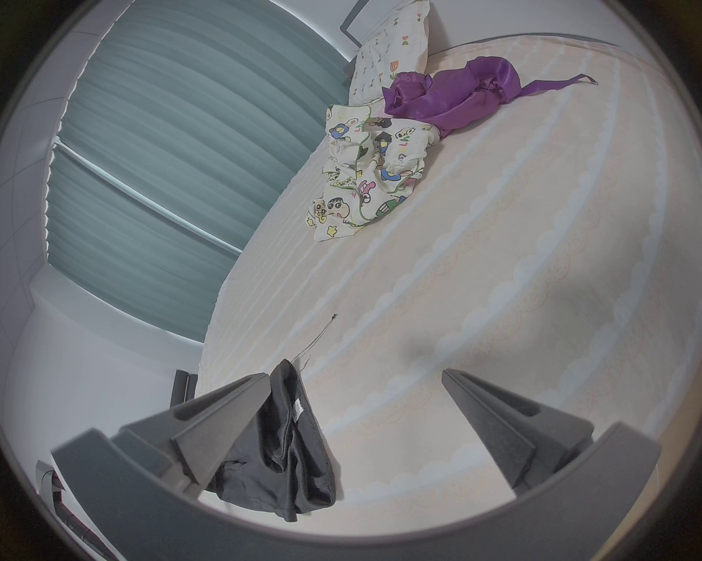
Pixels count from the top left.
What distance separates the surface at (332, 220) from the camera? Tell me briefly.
About 0.324 m.

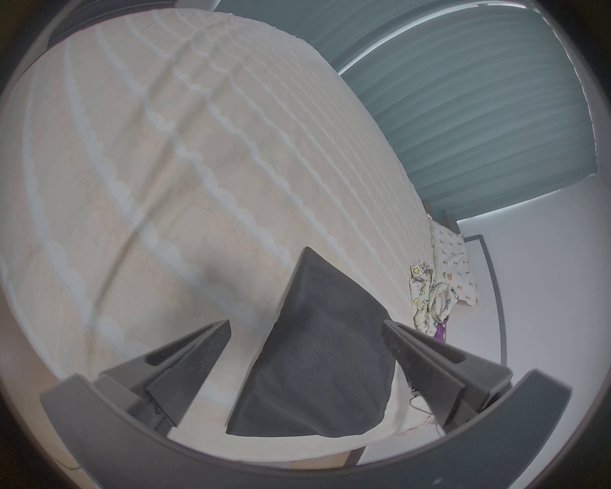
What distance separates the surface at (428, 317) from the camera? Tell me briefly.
About 0.453 m.

